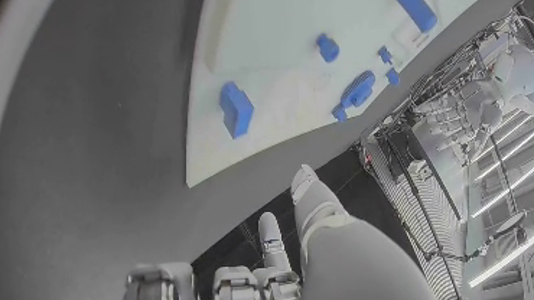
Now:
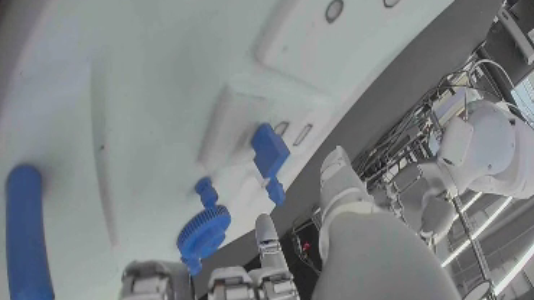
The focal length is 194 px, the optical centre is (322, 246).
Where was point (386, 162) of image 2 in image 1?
[439, 89]
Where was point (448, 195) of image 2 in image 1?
[497, 102]
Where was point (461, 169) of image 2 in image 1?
[505, 86]
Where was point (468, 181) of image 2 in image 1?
[510, 96]
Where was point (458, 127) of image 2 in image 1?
[502, 60]
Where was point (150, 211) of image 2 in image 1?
[363, 48]
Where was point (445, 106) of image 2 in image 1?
[490, 47]
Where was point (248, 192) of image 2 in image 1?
[380, 72]
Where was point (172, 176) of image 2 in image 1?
[381, 34]
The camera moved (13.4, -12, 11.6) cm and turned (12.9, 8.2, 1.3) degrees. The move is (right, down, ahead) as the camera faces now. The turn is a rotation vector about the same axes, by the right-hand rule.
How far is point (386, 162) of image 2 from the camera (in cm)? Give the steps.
In image 1: (439, 89)
Lens distortion: too large to triangulate
Depth ≈ 62.3 cm
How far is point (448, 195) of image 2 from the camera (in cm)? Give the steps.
In image 1: (497, 102)
Lens distortion: too large to triangulate
Depth ≈ 24.4 cm
